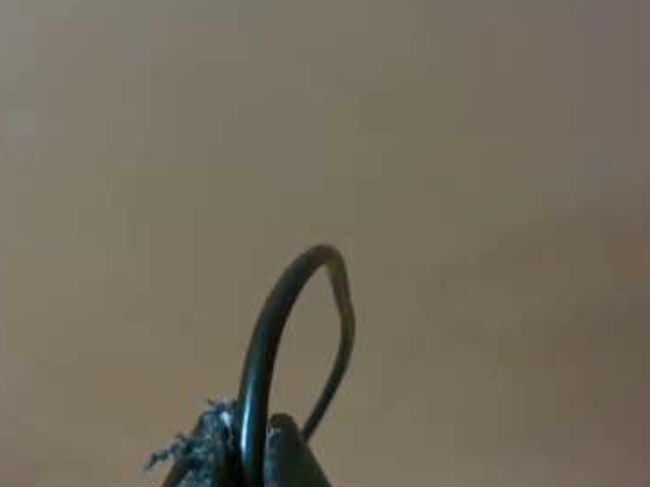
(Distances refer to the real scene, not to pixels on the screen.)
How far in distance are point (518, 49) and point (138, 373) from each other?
27.7 cm

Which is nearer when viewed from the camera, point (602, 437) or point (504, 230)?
point (504, 230)

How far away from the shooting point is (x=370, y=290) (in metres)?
0.302

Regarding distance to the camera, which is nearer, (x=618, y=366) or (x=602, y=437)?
(x=618, y=366)

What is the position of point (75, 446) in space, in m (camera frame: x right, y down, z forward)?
(-0.183, 0.149, 0.416)

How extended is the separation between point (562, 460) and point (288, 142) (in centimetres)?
26.1

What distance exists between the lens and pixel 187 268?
0.304 meters

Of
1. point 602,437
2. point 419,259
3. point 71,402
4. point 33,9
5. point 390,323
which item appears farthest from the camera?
point 71,402

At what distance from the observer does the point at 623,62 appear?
227 millimetres

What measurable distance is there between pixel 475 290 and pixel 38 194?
22.4cm

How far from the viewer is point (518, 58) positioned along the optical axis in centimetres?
22.8

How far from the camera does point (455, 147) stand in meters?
0.251

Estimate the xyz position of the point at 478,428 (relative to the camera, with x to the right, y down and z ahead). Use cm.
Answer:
(8.9, 10.8, 36.0)

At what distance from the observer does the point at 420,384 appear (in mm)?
341

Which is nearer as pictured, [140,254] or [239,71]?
[239,71]

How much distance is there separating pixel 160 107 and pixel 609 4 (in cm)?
17.7

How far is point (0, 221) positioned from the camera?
299 mm

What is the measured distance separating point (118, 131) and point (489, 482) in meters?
0.314

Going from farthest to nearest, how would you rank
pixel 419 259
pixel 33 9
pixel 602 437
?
pixel 602 437, pixel 419 259, pixel 33 9

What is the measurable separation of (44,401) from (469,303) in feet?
0.951

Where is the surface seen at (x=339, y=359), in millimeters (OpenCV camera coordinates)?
(7, 65, 334)

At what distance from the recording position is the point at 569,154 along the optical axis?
25.1cm

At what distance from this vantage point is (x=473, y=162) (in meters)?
0.255
